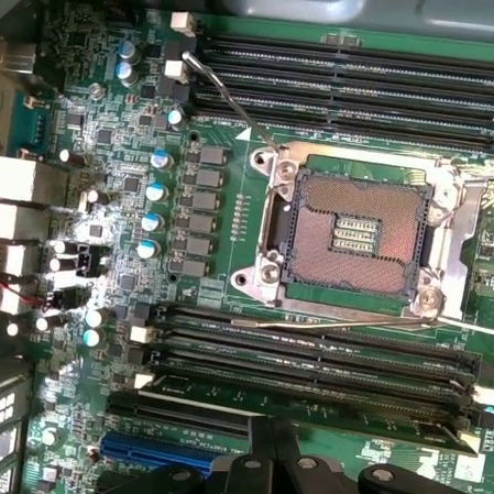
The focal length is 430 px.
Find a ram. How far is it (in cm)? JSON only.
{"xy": [349, 409], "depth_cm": 19.2}
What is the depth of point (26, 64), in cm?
18.3
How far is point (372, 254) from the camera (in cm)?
19.3
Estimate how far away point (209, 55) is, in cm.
19.5
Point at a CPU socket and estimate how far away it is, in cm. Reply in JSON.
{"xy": [353, 235], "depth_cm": 19.5}
